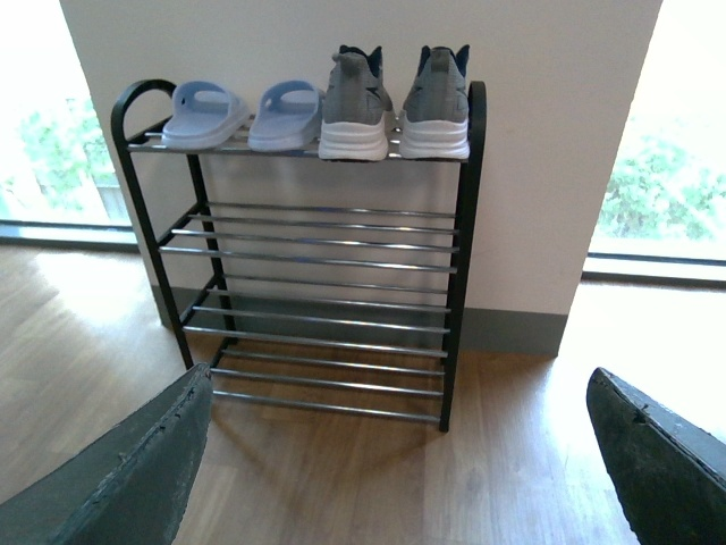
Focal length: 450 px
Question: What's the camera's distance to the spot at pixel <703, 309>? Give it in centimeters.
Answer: Its depth is about 112.9 cm.

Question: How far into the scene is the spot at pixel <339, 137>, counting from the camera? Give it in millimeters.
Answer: 552 mm.

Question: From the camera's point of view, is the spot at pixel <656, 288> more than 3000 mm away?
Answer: no

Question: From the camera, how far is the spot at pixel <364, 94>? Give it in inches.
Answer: The depth is 20.9 in.

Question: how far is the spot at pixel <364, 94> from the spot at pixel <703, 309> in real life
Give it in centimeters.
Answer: I get 108.6 cm.

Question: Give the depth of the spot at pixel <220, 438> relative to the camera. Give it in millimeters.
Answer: 837 mm from the camera.

